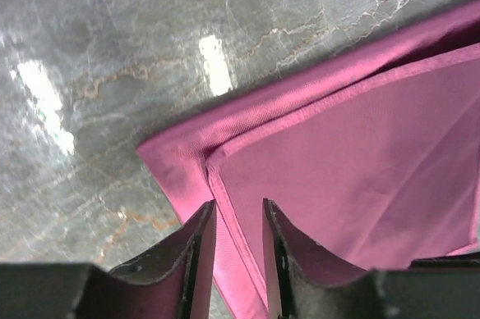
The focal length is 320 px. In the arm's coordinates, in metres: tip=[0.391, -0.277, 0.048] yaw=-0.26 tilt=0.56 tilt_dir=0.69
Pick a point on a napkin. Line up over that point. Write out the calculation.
Napkin: at (361, 159)
Where the gripper would land: (219, 179)
Offset right in the picture ≈ 0.101 m
Offset up in the picture ≈ -0.006 m, after correcting for the viewing angle (in raw pixels, the point is above the landing spot)
Picture right, in the arm's axes = (cos(yaw), sin(yaw)) = (cos(-0.26), sin(-0.26)) = (0.966, -0.257)
Picture up, in the arm's axes = (-sin(yaw), cos(yaw)) = (0.257, 0.966)
Move = offset right * picture right + offset up * picture up = 0.101 * (0.966, -0.257) + (-0.006) * (0.257, 0.966) = (0.096, -0.032) m
Target = tip + move = (0.391, -0.277) + (0.096, -0.032) = (0.487, -0.309) m
Length of the move = sqrt(0.096^2 + (-0.032)^2) = 0.101 m
Lined up before moving (within 0.02 m)? 0.101 >= 0.02, so no
